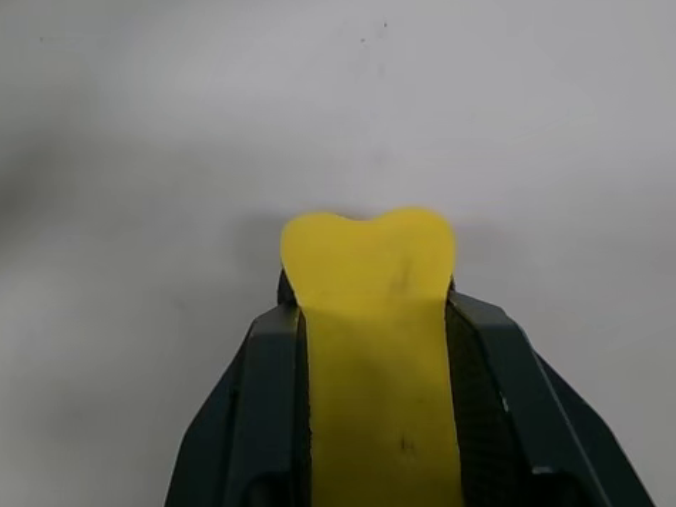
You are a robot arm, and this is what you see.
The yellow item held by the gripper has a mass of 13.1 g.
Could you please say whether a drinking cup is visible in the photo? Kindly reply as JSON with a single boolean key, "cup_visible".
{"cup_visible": false}
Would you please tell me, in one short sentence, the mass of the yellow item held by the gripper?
The yellow item has a mass of 13.1 g.
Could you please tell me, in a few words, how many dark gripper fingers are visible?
Two fingers
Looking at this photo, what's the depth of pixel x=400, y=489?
Close to 3.2 in.
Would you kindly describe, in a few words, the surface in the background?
A plain, pale grey surface
